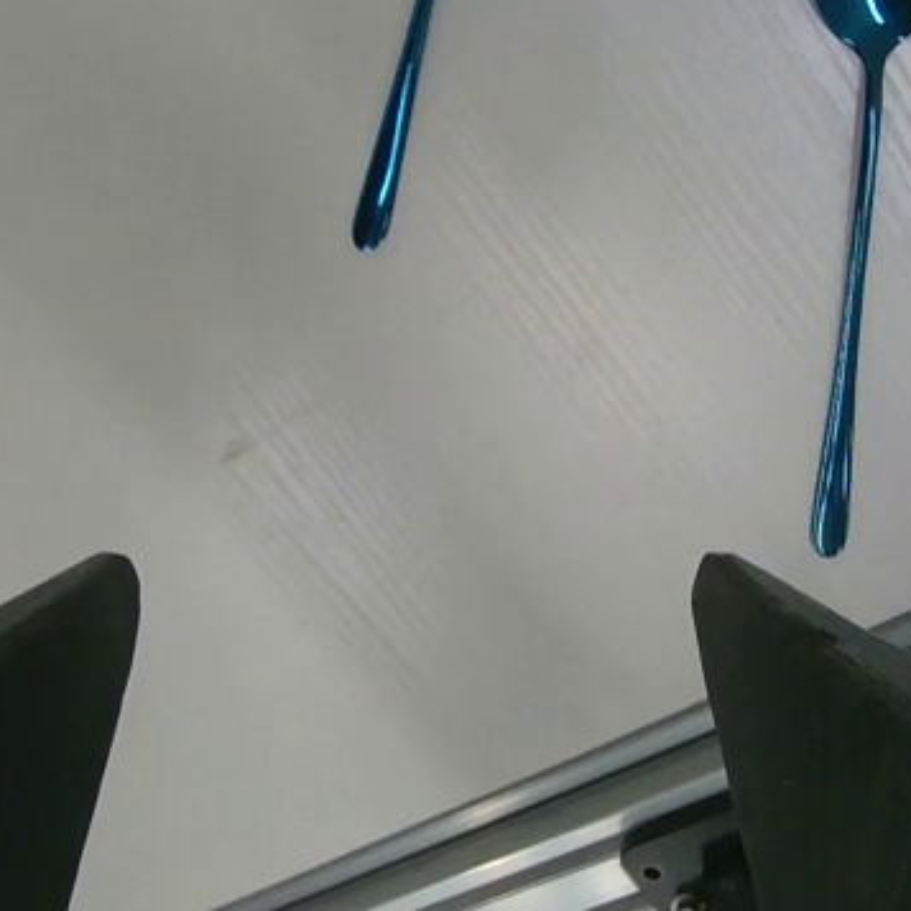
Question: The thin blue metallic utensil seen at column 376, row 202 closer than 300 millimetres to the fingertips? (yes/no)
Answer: Yes.

